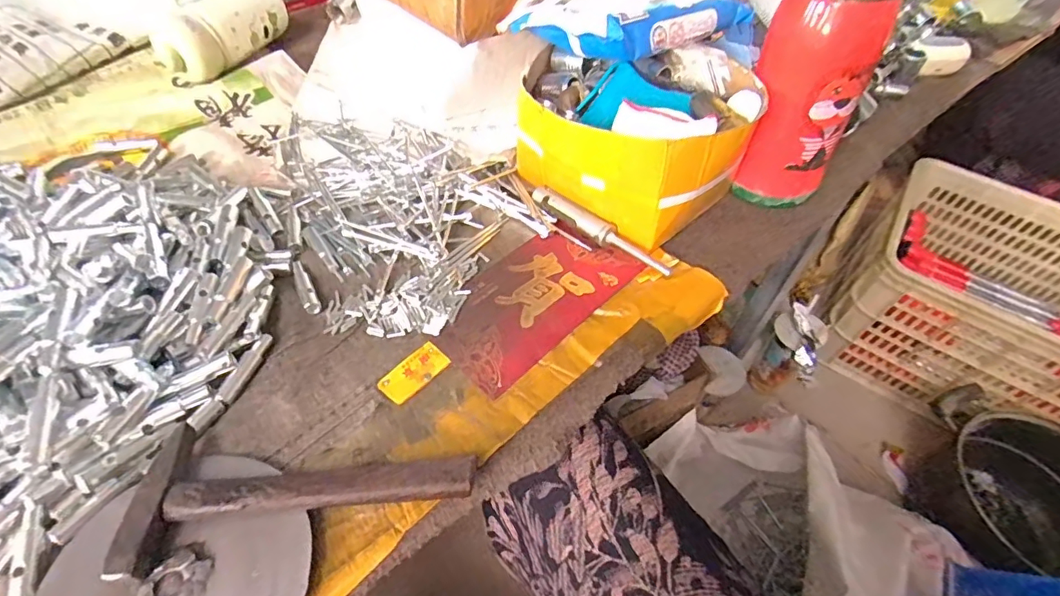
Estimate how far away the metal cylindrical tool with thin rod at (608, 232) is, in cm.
40.4
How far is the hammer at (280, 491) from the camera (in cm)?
27.3
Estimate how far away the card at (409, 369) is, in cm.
33.4
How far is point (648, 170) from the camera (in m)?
0.367
